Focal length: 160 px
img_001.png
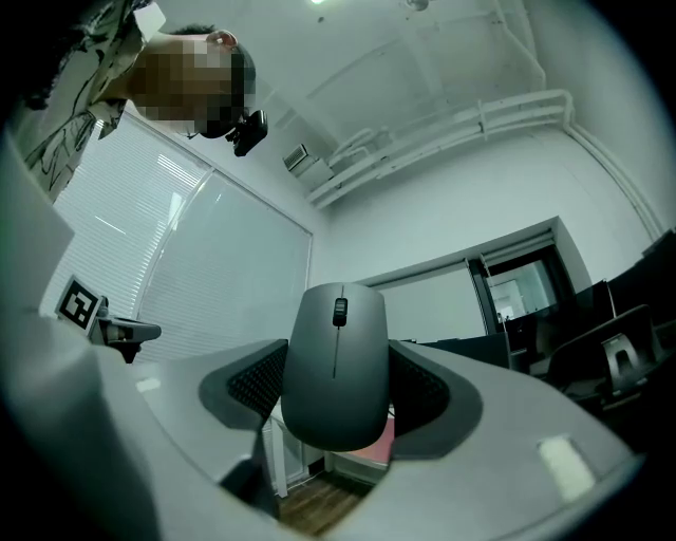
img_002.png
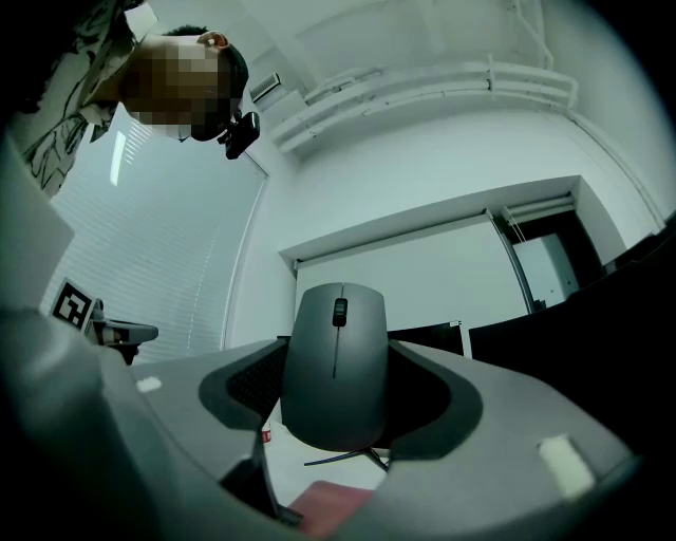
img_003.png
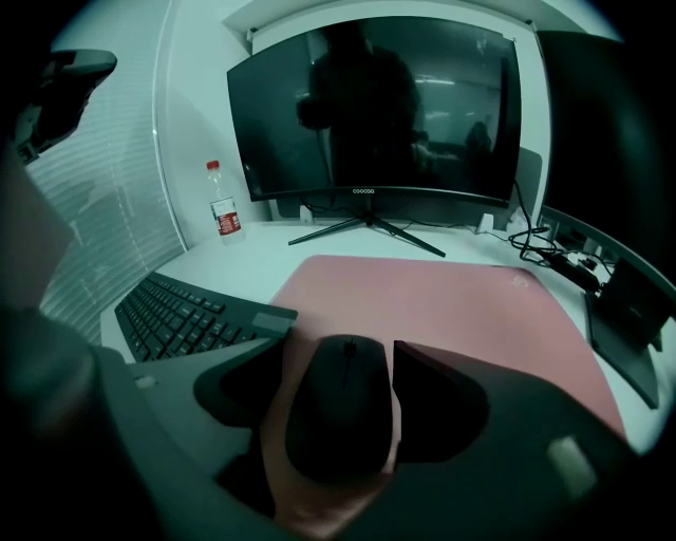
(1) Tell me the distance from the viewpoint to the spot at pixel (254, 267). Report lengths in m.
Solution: roughly 0.29 meters
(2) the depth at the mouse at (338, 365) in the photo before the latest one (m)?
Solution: roughly 0.09 meters
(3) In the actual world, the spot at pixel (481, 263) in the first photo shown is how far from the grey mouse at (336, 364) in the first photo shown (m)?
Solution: roughly 1.49 meters
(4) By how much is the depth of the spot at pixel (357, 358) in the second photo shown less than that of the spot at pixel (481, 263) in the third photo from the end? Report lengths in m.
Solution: 0.94 meters
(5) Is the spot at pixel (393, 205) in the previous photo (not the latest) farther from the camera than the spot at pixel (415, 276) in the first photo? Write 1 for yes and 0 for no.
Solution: 0
